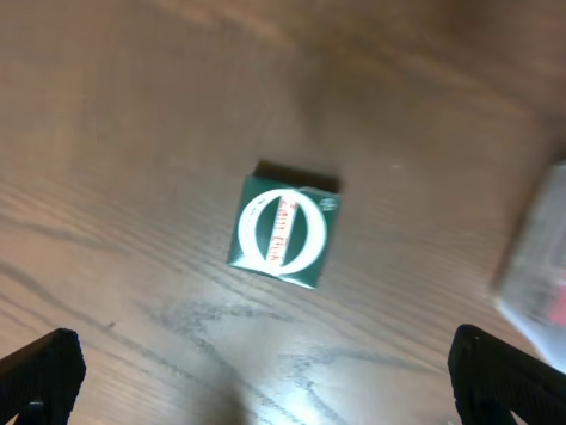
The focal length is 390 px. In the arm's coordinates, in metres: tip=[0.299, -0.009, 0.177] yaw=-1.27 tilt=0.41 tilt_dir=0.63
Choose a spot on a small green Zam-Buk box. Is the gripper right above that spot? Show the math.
Small green Zam-Buk box: at (285, 211)
Spot straight below the gripper: (287, 244)
Error right in the picture ~ -0.001 m
Error up in the picture ~ 0.021 m
Picture right, in the arm's axes = (cos(yaw), sin(yaw)) = (cos(-1.27), sin(-1.27)) = (0.296, -0.955)
Picture up, in the arm's axes = (-sin(yaw), cos(yaw)) = (0.955, 0.296)
Move = error right * picture right + error up * picture up = -0.001 * (0.296, -0.955) + 0.021 * (0.955, 0.296) = (0.020, 0.007) m
New position = tip + move = (0.299, -0.009) + (0.020, 0.007) = (0.319, -0.002) m
Distance to move = sqrt(0.020**2 + 0.007**2) = 0.021 m
Lined up (within 0.02 m)? 0.021 >= 0.02, so no
